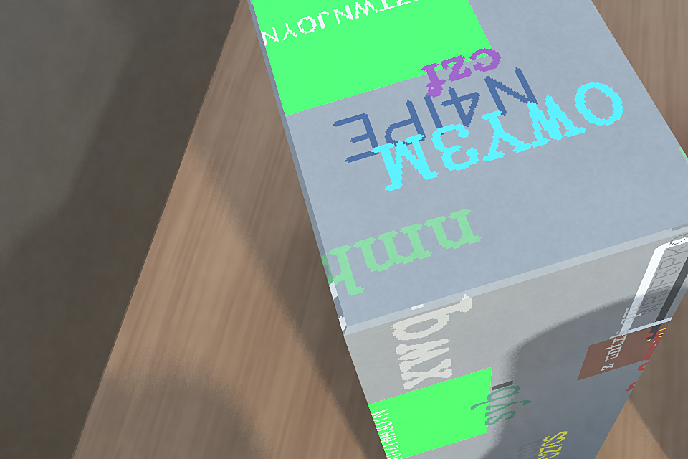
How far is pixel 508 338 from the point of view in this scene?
12.5 centimetres

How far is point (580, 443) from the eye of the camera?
0.660 feet

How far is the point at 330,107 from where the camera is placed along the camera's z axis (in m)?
0.127

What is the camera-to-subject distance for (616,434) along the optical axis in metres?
0.321

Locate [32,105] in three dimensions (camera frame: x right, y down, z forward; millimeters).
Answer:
(-195, -78, 503)

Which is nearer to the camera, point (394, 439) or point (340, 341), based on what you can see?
point (394, 439)

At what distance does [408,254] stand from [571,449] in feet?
0.384

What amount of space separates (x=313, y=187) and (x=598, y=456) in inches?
9.60

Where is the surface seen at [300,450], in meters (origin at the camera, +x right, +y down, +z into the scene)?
(-0.018, 0.092, 0.335)

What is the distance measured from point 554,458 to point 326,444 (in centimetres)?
14.4

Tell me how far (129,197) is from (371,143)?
1.790 feet

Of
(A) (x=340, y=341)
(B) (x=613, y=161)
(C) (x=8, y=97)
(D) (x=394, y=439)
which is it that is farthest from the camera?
(C) (x=8, y=97)

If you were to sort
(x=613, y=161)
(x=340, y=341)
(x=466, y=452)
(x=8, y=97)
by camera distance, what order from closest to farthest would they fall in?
(x=613, y=161) → (x=466, y=452) → (x=340, y=341) → (x=8, y=97)

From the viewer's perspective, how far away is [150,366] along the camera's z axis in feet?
1.190

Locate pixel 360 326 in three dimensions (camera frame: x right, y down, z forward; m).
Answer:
(0.002, 0.013, 0.108)

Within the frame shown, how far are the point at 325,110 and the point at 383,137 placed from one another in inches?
0.43

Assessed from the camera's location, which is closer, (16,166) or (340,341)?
(340,341)

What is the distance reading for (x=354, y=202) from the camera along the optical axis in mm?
117

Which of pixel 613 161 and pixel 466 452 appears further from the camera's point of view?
pixel 466 452

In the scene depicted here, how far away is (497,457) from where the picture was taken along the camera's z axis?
0.626ft

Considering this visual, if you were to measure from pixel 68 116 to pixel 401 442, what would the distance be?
17.64 inches

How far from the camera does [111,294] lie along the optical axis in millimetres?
629

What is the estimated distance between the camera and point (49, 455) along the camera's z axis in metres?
0.569
